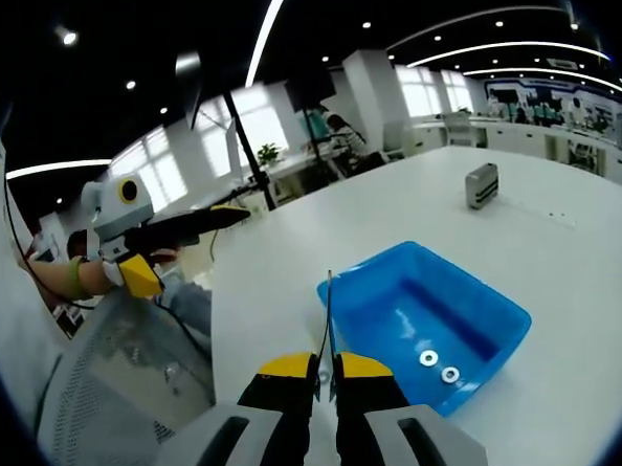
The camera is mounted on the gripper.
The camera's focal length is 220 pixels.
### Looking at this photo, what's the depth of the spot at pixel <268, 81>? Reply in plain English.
Along the camera's viewing axis, the spot at pixel <268, 81> is 360.2 centimetres out.

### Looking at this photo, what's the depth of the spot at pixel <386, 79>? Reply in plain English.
Along the camera's viewing axis, the spot at pixel <386, 79> is 316.0 centimetres out.

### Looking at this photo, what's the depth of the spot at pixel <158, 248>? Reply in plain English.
Along the camera's viewing axis, the spot at pixel <158, 248> is 23.0 centimetres out.

